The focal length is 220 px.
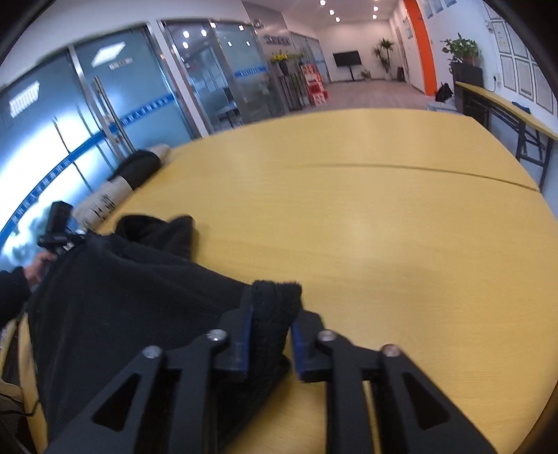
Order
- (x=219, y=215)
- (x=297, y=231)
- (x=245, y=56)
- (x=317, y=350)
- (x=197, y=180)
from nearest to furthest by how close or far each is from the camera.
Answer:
(x=317, y=350) → (x=297, y=231) → (x=219, y=215) → (x=197, y=180) → (x=245, y=56)

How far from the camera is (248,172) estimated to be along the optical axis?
0.377 metres

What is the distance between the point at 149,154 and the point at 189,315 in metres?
0.707

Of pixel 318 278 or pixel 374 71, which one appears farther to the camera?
pixel 374 71

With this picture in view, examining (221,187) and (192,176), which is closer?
(221,187)

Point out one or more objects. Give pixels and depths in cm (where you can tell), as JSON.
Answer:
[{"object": "table", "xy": [384, 227], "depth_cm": 19.2}, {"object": "garment", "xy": [122, 297]}]

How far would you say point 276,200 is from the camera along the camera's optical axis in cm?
28.1

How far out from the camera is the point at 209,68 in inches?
88.31

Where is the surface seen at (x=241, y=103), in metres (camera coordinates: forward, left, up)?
(2.809, 0.446, 2.086)

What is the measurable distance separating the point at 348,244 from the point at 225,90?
11.188 ft

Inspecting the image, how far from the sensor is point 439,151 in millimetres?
253

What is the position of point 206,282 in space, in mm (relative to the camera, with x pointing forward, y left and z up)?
(170, 53, -35)

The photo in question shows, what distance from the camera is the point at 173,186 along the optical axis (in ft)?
1.562

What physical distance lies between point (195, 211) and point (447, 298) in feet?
1.148

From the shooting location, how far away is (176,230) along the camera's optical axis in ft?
0.846

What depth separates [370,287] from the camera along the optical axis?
6.08 inches

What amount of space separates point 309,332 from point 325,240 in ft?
0.435

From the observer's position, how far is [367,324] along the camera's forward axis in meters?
0.135
